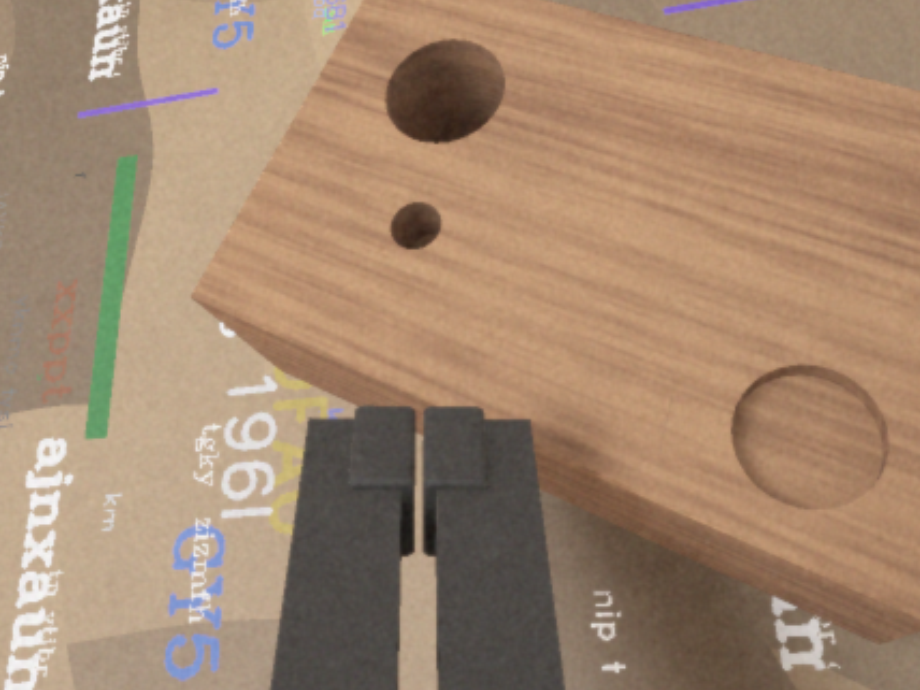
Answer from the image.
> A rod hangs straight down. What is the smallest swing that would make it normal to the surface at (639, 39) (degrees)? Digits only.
0
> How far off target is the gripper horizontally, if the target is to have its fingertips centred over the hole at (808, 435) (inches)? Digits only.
2.2
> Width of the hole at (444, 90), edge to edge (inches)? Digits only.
0.9
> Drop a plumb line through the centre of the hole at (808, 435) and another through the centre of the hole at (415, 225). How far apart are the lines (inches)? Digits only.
2.8
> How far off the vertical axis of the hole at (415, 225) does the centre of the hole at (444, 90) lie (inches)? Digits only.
1.1
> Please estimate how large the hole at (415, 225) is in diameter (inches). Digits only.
0.4
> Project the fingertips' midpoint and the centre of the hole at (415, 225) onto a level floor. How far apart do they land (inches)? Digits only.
1.7
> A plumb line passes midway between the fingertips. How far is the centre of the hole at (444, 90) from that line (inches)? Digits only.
2.8
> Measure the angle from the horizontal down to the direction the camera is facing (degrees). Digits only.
67
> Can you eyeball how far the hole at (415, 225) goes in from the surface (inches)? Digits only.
0.5
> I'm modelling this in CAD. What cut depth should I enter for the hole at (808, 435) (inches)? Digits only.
0.2
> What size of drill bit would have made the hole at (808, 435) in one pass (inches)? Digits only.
0.8
